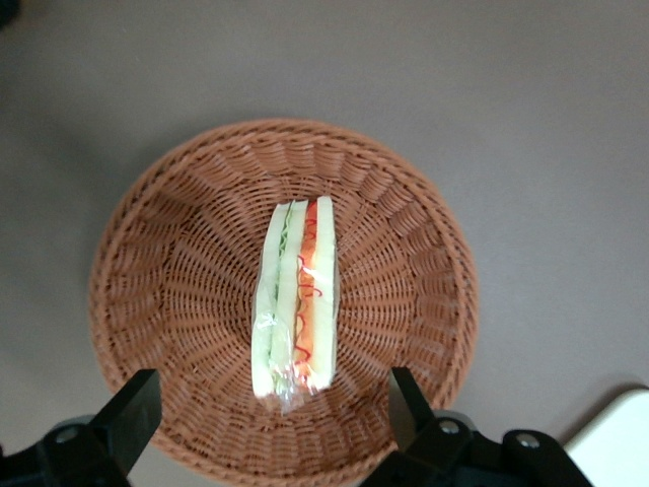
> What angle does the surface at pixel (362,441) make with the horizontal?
61°
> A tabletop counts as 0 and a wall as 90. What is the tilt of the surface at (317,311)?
47°
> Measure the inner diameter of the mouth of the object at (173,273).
27 cm
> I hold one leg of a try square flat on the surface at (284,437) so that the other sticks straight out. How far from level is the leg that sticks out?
32°
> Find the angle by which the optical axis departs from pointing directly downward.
7°
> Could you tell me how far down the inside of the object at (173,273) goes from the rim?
5 cm
